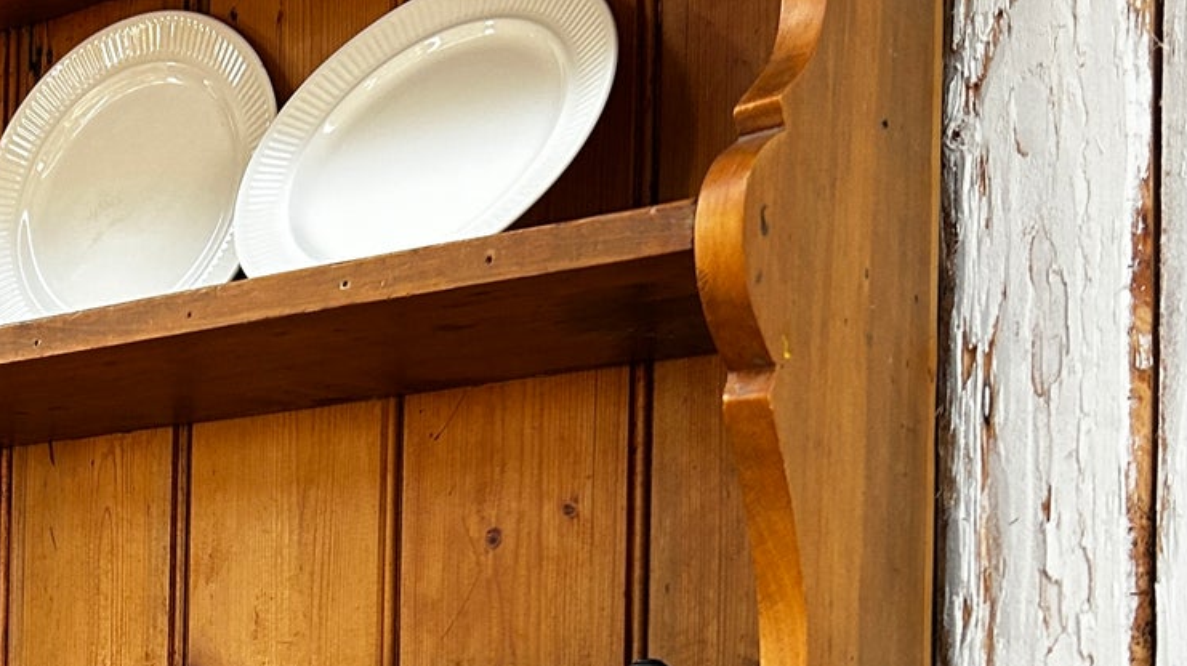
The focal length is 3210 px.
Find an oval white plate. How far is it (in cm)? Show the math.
Pixel: (431, 122)
Endpoints: (237, 248), (607, 7)
Size in the image = √((607 - 237)² + (248 - 7)²) = 442 px
Physical size ≈ 21.8 cm
Depth = focal length · physical size / size in the image = 3210 · 21.8 / 442 = 158.3 cm
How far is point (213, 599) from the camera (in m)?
1.74
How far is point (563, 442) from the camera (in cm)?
160.1
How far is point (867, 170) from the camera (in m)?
1.41
